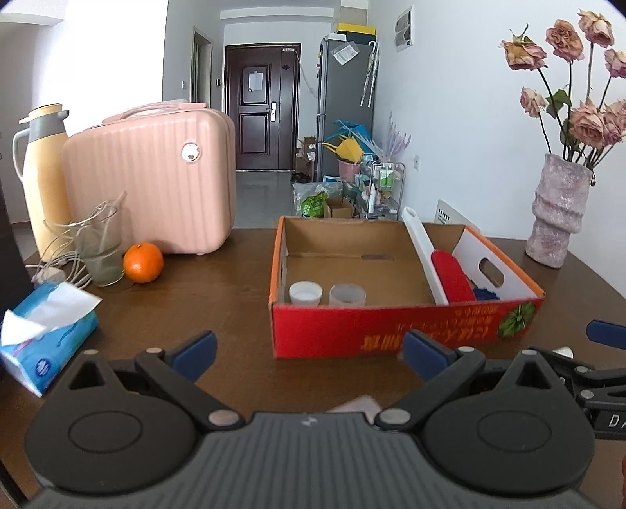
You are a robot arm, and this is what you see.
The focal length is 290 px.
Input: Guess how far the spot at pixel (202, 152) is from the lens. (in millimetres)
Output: 378 mm
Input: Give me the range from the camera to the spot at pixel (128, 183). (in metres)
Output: 0.380 m
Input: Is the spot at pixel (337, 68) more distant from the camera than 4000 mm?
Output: no
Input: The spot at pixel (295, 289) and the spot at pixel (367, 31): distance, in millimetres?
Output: 3183 mm
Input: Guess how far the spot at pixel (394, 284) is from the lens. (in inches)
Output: 16.9 in
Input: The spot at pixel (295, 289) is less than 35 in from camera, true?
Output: yes
